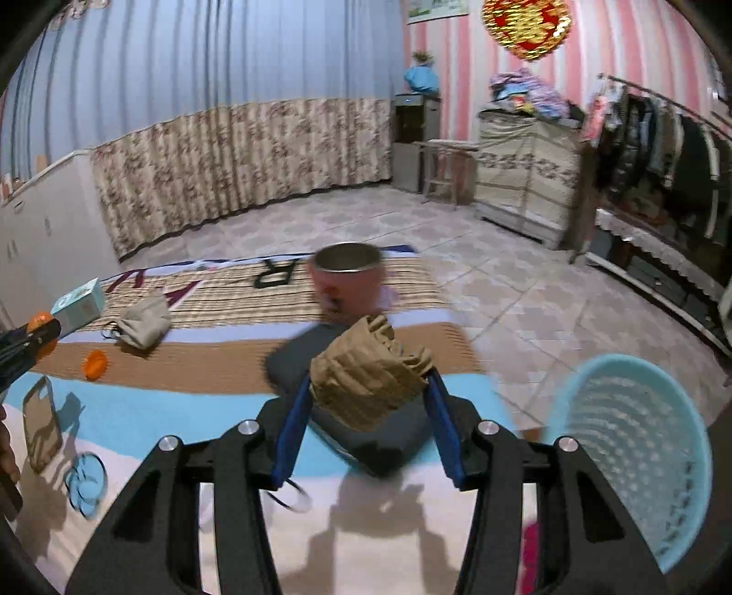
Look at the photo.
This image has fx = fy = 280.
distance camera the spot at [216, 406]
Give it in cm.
21.0 cm

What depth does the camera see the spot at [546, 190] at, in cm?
148.0 cm

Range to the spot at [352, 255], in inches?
12.3 in

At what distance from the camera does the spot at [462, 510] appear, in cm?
14.2 cm

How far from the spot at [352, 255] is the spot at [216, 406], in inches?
8.3 in

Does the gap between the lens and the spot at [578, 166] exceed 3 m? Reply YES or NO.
NO

